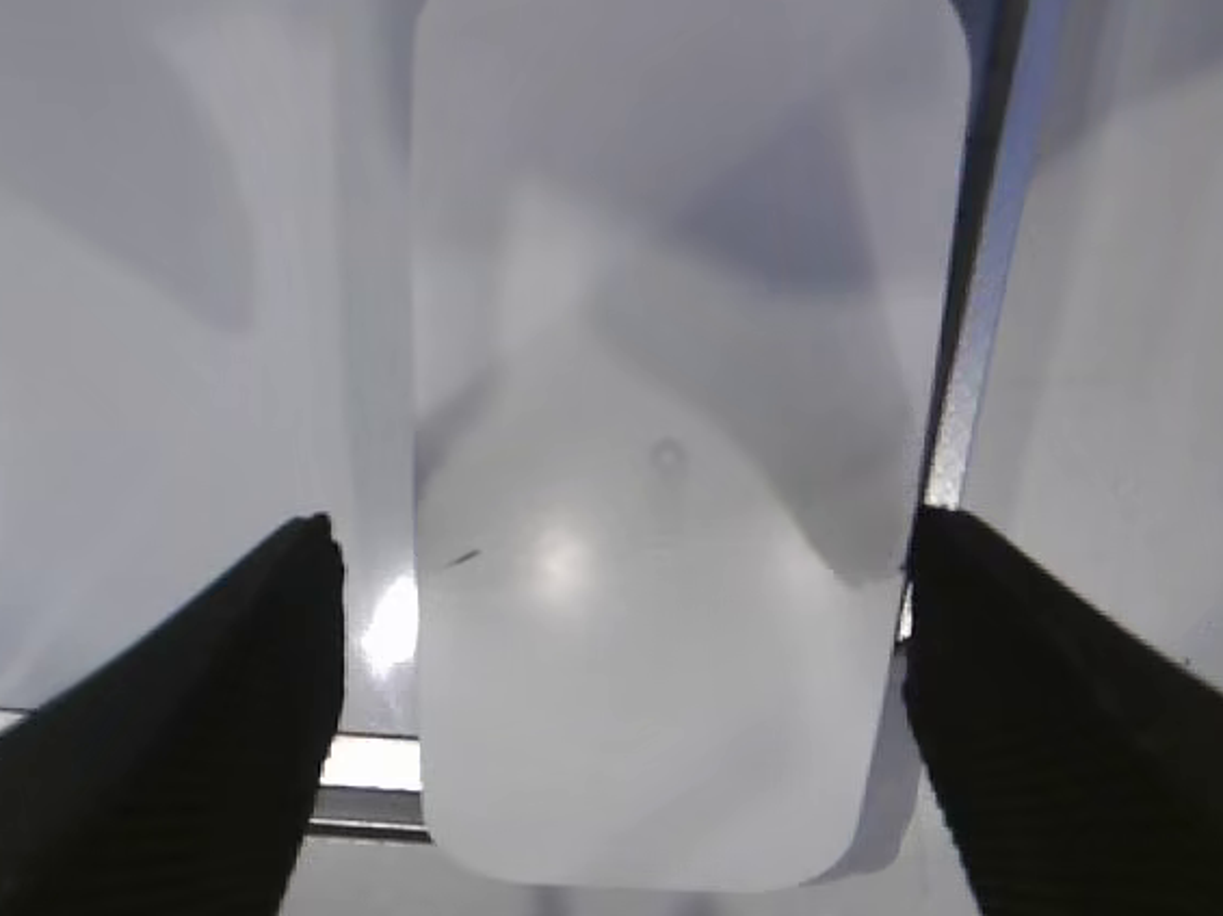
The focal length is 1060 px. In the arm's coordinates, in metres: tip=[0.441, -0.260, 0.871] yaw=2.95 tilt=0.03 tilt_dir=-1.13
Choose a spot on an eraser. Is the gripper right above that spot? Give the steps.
Eraser: pixel (680, 399)
Where the gripper would land: (620, 539)
Error right in the image ≈ 0.007 m
Error up in the image ≈ 0.018 m
Image right, in the arm's axes = (cos(yaw), sin(yaw)) = (cos(2.95), sin(2.95)) = (-0.982, 0.190)
Image up, in the arm's axes = (-sin(yaw), cos(yaw)) = (-0.190, -0.982)
Move = error right × image right + error up × image up = 0.007 × (-0.982, 0.190) + 0.018 × (-0.190, -0.982) = (-0.010, -0.016) m
New position = tip + move = (0.441, -0.260) + (-0.010, -0.016) = (0.431, -0.276) m
Length of the move = √((-0.010)² + (-0.016)²) = 0.019 m
Lined up (within 0.02 m)? 0.019 < 0.02, so yes
